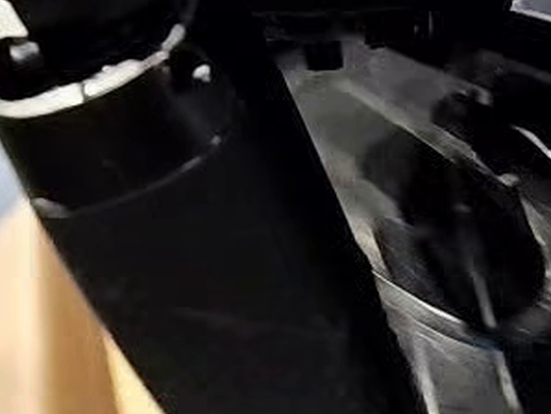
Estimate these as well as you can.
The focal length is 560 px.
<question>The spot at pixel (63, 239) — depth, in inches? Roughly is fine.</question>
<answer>3 inches</answer>
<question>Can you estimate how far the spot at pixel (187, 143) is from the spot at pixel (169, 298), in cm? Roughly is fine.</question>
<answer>2 centimeters</answer>
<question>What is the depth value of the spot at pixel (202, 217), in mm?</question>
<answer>65 millimeters</answer>
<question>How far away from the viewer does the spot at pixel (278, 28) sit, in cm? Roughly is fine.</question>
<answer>9 centimeters</answer>
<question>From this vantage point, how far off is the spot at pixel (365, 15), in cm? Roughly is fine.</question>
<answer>9 centimeters</answer>
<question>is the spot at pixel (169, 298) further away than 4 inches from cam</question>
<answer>no</answer>
